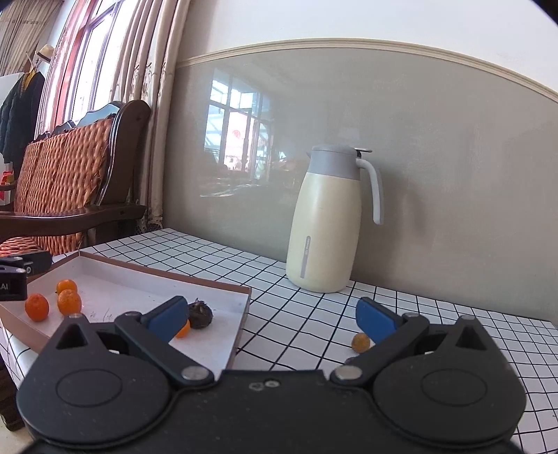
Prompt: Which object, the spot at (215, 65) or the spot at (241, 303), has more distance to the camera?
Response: The spot at (215, 65)

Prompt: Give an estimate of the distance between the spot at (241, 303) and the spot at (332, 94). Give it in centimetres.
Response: ~50.6 centimetres

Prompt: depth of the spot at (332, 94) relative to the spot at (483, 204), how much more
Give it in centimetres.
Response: ~10.8 centimetres

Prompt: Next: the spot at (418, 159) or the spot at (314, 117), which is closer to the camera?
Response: The spot at (418, 159)

